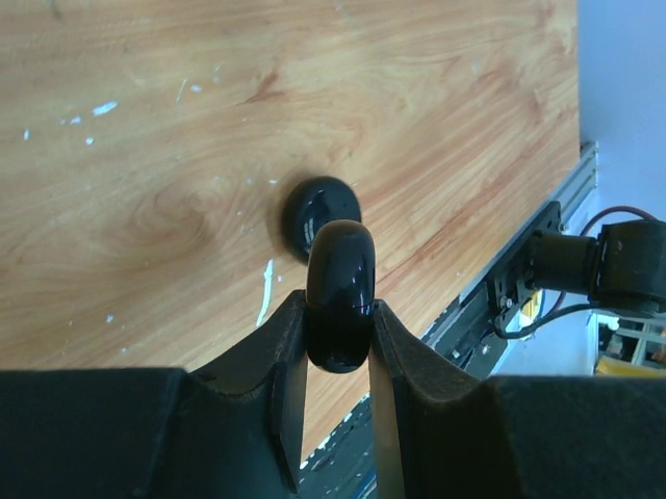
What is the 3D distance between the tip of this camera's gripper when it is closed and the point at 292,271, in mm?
74

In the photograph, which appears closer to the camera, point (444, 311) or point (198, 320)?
point (198, 320)

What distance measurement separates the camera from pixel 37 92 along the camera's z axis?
0.131m

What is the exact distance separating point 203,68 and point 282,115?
44 millimetres

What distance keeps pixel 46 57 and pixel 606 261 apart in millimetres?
437

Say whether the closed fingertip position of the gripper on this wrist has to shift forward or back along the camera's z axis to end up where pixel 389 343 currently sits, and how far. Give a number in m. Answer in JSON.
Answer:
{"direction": "back", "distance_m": 0.053}

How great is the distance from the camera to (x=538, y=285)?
44.8cm

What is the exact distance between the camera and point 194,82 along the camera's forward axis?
0.167 metres

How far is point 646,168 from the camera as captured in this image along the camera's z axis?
0.613 m

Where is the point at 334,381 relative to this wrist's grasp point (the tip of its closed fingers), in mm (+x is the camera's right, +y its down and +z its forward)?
(-2, 61, 104)

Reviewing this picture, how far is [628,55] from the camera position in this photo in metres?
0.564

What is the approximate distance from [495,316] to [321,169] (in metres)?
0.272

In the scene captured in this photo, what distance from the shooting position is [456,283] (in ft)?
1.162

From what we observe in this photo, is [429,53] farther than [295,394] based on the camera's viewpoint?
Yes

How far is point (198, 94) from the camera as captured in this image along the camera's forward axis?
0.556 ft

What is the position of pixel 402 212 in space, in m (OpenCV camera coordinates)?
(0.044, -0.028, 0.284)

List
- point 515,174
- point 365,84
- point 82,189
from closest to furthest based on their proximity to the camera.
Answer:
point 82,189
point 365,84
point 515,174

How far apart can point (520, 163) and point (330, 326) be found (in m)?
0.384

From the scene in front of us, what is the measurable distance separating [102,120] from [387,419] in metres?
0.141

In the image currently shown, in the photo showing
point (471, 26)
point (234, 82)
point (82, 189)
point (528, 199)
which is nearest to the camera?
point (82, 189)

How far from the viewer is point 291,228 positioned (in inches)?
7.80

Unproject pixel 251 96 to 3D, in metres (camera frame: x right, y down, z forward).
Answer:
(-0.041, -0.073, 0.187)

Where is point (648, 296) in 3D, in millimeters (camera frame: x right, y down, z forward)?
(272, 38, 353)

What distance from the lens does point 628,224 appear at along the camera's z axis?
377 millimetres

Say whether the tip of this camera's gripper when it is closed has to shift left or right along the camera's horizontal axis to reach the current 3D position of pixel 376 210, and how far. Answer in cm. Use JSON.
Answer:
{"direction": "right", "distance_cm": 2.4}

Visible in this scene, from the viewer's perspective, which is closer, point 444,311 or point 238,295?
point 238,295
